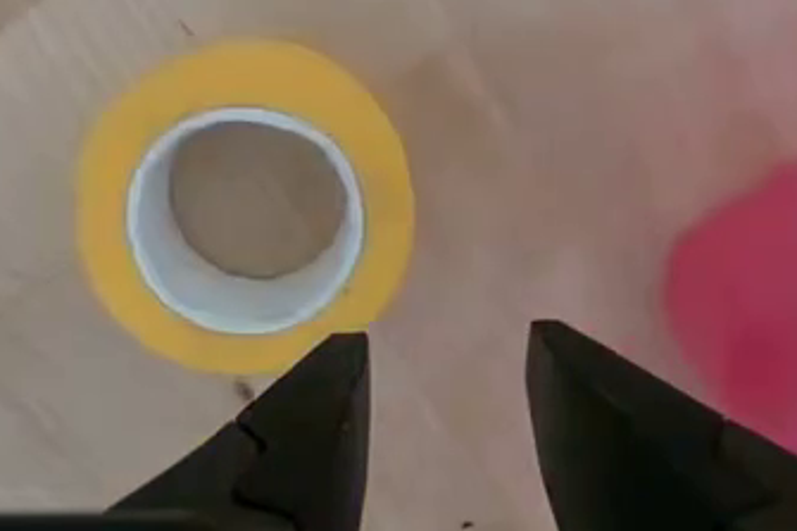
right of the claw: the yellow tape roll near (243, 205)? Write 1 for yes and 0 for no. 0
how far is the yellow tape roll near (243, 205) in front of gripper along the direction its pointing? About 5.8 centimetres
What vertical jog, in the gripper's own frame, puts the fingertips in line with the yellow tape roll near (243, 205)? Up by 0.1 centimetres
